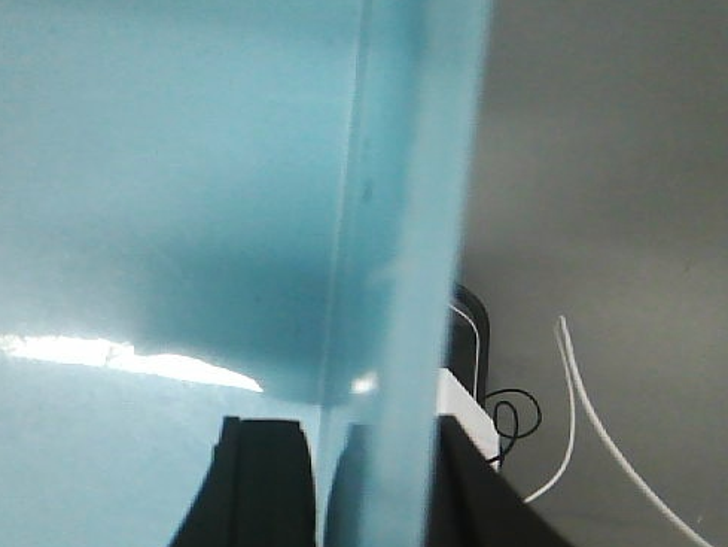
measured distance the point at 523,146 to the point at 152,54 (cm) = 90.9
measured distance the point at 48,386 to the point at 679,206 (cm) = 102.4
measured distance the point at 462,18 to the point at 344,40 (cm) = 10.0
the point at 344,40 vs the point at 462,18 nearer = point at 462,18
deeper object, the point at 679,206 vs the point at 48,386 = point at 679,206
deeper object, the point at 698,267 vs the point at 152,54 = point at 698,267
